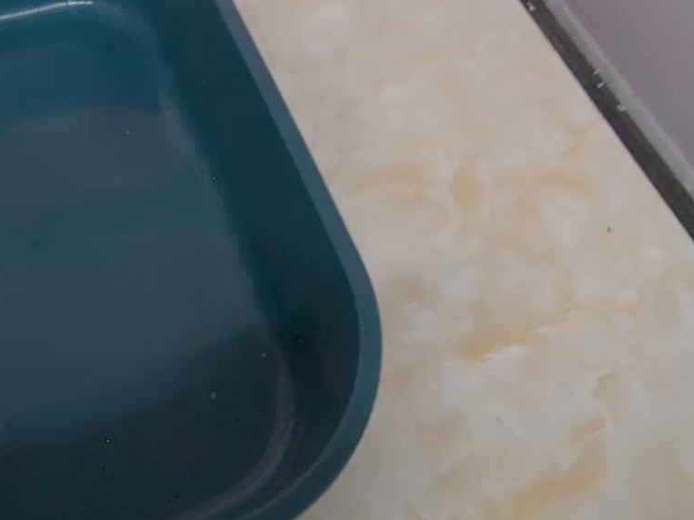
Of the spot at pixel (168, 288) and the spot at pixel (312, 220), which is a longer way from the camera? spot at pixel (168, 288)
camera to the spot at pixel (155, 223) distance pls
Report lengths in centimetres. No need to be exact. 22
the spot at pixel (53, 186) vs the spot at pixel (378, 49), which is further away spot at pixel (378, 49)
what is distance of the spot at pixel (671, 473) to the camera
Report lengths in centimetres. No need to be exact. 22
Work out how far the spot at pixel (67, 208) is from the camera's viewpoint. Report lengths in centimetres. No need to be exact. 22
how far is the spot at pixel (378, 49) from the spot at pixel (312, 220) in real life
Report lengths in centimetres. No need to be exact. 15
